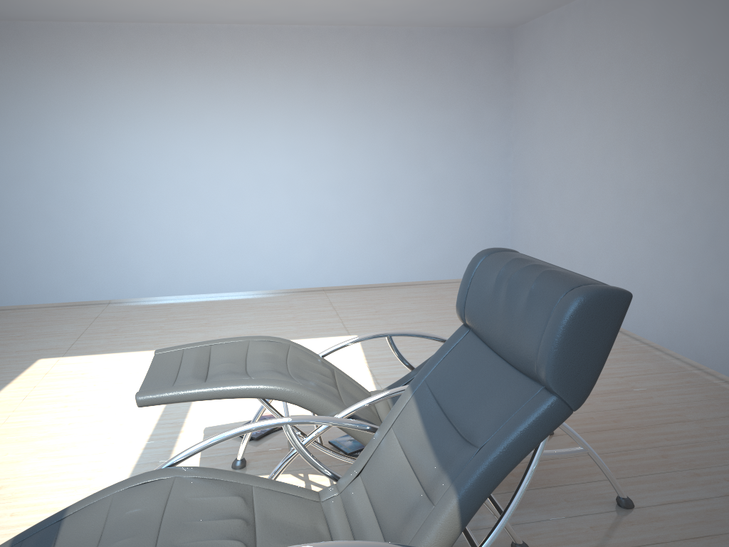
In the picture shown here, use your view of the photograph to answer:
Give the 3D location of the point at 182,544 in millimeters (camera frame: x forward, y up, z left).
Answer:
(1801, -773, 519)

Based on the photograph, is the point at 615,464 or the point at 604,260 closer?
the point at 615,464

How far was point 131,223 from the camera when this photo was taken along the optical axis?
686 cm

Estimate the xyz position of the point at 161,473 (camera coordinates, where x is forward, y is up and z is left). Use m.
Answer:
(2.12, -0.67, 0.68)

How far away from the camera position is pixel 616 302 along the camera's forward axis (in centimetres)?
156

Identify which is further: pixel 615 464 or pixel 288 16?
pixel 288 16

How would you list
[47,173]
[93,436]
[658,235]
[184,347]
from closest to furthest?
[184,347]
[93,436]
[658,235]
[47,173]

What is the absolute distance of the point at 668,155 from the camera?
4751 millimetres

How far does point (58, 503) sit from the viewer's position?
297 centimetres

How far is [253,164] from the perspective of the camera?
6.98 m

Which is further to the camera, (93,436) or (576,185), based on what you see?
(576,185)

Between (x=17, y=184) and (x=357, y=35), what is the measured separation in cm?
393

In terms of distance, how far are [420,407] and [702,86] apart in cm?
357

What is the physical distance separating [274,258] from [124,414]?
3.45 m

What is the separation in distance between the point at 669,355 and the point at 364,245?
11.7 ft

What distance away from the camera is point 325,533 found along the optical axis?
2.07 m

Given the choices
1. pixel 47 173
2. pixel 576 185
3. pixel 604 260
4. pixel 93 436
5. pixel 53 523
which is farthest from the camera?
pixel 47 173

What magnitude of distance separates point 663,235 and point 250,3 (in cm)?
408

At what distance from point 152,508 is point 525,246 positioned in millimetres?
5987

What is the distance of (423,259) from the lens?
755cm

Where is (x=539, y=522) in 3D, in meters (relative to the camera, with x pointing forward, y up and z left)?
(2.74, -1.08, -0.76)

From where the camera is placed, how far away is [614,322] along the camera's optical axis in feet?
5.15

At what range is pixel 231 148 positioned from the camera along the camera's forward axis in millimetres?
6907
